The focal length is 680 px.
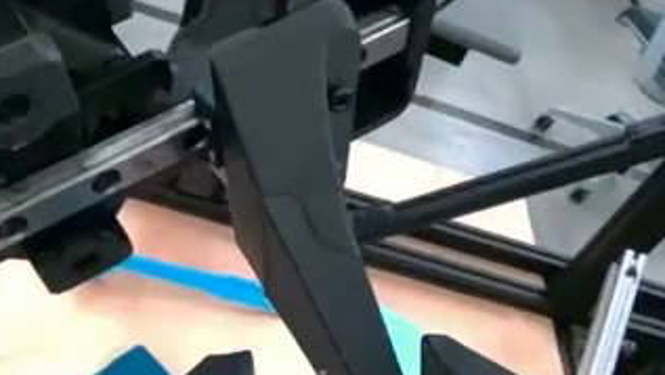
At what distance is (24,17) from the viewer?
118mm

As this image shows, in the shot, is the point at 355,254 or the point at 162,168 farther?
the point at 162,168

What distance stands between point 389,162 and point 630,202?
0.248m

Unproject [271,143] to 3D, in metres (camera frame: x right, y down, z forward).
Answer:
(-0.011, -0.007, 0.119)

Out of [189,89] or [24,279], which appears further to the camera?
[24,279]

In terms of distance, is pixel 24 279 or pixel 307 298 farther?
pixel 24 279

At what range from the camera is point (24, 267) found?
0.487 m

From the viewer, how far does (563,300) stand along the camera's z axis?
0.654 meters

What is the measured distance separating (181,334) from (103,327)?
5.8cm

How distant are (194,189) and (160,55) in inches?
18.02

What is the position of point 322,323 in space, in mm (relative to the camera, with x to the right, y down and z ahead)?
(-2, 23, 114)

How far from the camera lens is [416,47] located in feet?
0.552

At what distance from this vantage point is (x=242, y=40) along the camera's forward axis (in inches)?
4.69

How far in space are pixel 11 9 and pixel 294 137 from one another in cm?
5.5

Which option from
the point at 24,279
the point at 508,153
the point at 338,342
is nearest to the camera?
the point at 338,342

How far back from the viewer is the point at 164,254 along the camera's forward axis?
0.546m

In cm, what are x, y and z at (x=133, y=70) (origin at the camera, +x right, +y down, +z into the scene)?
(-3.9, -2.3, 13.1)

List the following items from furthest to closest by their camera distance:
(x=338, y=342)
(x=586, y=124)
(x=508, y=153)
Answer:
1. (x=586, y=124)
2. (x=508, y=153)
3. (x=338, y=342)

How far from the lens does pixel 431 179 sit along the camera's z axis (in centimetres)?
75.0

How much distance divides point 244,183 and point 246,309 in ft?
1.397

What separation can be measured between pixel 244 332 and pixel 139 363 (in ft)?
0.303

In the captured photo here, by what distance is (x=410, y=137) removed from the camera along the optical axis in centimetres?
232.1

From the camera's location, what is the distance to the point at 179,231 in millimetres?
570
